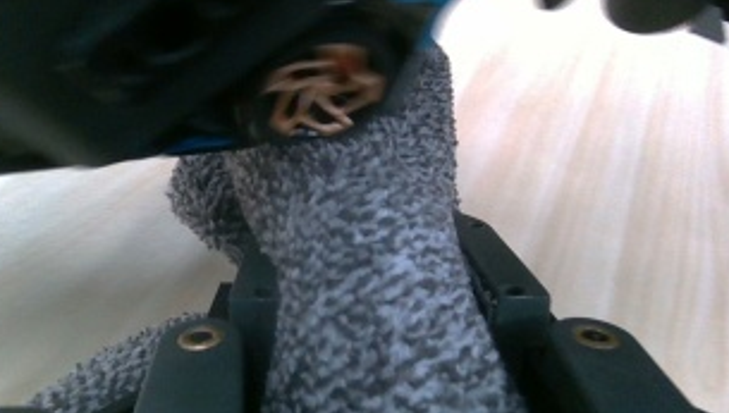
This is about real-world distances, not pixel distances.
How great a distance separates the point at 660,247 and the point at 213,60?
203 millimetres

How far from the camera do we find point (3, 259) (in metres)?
0.136

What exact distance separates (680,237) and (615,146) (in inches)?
1.93

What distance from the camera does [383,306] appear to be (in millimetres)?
64

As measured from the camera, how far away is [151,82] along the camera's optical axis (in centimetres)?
5.3

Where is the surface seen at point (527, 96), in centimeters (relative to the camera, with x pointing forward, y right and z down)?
(25.0, 7.5, -5.1)

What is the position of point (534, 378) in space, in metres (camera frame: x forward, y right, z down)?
(0.073, 0.023, 0.024)

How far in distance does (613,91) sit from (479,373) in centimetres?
24.9

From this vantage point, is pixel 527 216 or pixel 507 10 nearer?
pixel 527 216

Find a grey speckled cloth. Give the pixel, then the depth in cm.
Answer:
(374,354), 6.0 cm

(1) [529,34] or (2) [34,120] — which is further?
(1) [529,34]

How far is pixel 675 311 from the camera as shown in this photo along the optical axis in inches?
7.49

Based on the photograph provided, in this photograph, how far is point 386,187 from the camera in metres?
0.075

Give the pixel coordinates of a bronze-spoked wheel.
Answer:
(326, 84)

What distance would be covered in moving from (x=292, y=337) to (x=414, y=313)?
16 mm

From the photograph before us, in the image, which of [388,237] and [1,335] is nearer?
[388,237]

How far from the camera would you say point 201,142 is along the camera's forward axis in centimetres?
8.0

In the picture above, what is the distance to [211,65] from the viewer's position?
0.185 feet

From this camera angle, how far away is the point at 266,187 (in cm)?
8.3
